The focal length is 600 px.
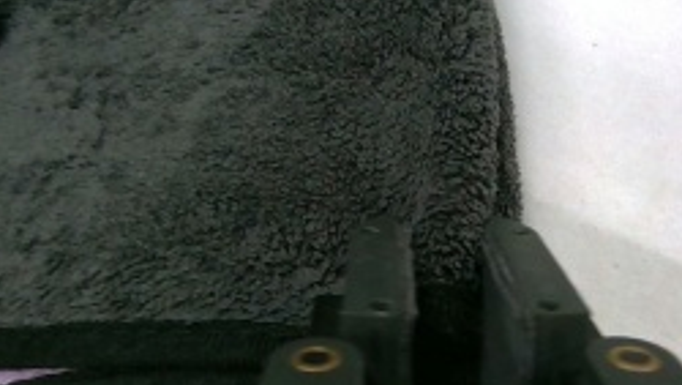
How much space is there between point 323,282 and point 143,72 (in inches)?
3.97

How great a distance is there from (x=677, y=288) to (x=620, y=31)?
63mm

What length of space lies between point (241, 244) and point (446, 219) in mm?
37

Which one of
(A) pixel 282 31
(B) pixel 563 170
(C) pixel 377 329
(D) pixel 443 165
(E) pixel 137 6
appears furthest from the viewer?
(E) pixel 137 6

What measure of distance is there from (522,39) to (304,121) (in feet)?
0.196

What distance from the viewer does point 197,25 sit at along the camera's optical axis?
0.170 meters

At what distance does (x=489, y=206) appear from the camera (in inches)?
3.71

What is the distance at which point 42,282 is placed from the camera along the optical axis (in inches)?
4.89

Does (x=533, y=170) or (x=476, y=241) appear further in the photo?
(x=533, y=170)

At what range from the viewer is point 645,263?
10.5 cm

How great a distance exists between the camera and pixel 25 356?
0.118m

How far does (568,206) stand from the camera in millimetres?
117

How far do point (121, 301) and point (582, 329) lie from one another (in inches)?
3.11

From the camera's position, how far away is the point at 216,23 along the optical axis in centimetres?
16.7

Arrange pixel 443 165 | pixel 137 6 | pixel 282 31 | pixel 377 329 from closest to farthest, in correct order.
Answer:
pixel 377 329 → pixel 443 165 → pixel 282 31 → pixel 137 6

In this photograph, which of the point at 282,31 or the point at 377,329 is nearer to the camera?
the point at 377,329

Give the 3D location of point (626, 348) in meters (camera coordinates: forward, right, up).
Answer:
(0.066, 0.033, -0.018)

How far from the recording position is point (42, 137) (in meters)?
0.170

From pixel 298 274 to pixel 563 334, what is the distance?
0.045 meters

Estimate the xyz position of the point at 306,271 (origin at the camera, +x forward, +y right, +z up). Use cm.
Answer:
(9.8, -0.5, -1.3)

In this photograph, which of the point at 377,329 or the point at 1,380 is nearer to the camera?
the point at 377,329

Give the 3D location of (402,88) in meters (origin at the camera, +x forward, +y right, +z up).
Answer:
(0.118, 0.012, 0.020)

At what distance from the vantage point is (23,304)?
121mm
